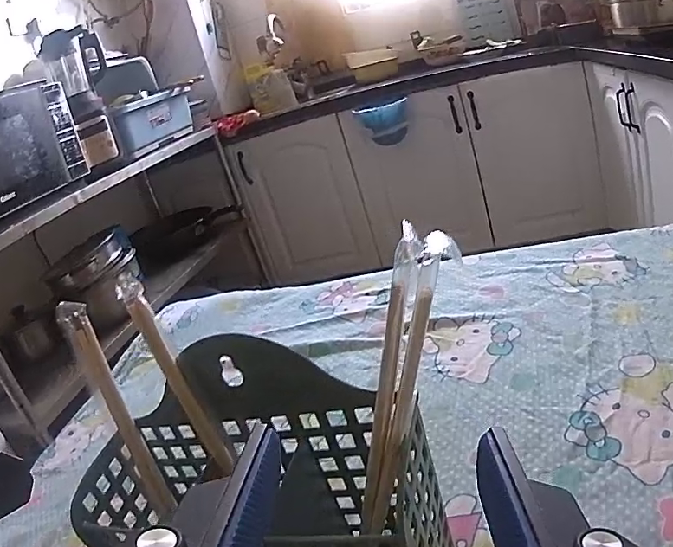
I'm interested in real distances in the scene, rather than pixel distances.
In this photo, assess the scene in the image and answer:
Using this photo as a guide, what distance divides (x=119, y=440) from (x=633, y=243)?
1.793ft

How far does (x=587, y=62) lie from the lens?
1.42 metres

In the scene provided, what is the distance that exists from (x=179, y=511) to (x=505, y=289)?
1.614ft

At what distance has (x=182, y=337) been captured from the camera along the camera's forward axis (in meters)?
0.67

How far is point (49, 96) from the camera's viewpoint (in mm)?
1130

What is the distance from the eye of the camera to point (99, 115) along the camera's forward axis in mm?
1294

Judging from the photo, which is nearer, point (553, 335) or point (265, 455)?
point (265, 455)

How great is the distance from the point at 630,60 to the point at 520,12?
1.10 meters

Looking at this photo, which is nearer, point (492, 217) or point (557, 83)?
point (557, 83)

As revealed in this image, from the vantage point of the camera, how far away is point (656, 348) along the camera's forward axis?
1.209 ft

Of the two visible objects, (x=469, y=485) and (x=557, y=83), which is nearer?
(x=469, y=485)

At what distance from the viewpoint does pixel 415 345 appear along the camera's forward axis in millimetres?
183

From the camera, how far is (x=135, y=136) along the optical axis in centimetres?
149.0

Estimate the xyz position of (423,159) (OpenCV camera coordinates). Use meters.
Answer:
(0.284, -0.378, 1.714)

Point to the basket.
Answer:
(347,520)

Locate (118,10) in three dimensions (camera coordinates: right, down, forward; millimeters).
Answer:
(-896, -1070, 1842)

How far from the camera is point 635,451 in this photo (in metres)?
0.29

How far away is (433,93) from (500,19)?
0.63m
